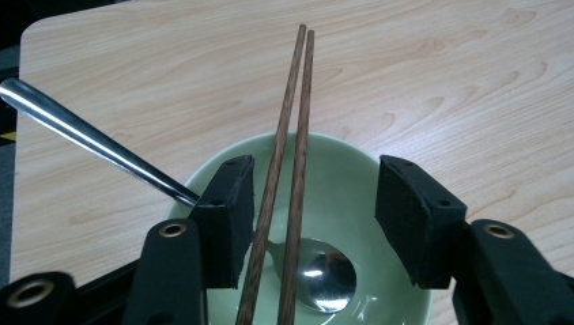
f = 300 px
### The green bowl at (352,176) vs the surface at (498,203): is the first one nearer the camera?
[A] Yes
[B] No
[A] Yes

### Next, the distance between the surface at (282,21) and the green bowl at (352,176).
[A] 21 cm
[B] 33 cm
[A] 21 cm

### How far is the surface at (498,203) to the surface at (61,52)?
[A] 40 cm
[B] 86 cm
[C] 404 cm
[D] 186 cm
[A] 40 cm

### How far is the surface at (318,139) from the surface at (406,40)?
[A] 42 cm
[B] 5 cm
[C] 20 cm
[D] 10 cm
[C] 20 cm

